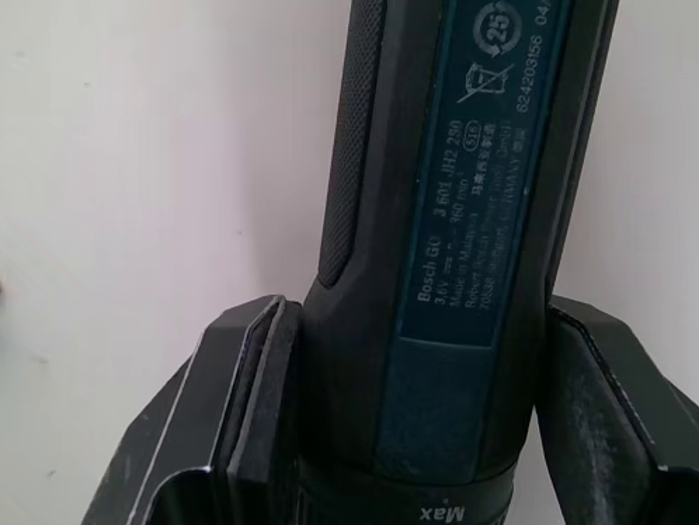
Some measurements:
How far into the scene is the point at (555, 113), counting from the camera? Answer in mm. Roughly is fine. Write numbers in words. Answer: Sixty-five millimetres.
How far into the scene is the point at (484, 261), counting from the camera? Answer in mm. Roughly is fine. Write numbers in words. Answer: Sixty-eight millimetres.
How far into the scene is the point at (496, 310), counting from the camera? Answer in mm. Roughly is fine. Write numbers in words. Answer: Seventy millimetres.
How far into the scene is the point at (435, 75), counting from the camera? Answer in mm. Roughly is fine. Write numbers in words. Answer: Sixty-four millimetres.
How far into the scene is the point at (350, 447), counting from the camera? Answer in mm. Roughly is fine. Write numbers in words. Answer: Seventy-eight millimetres.
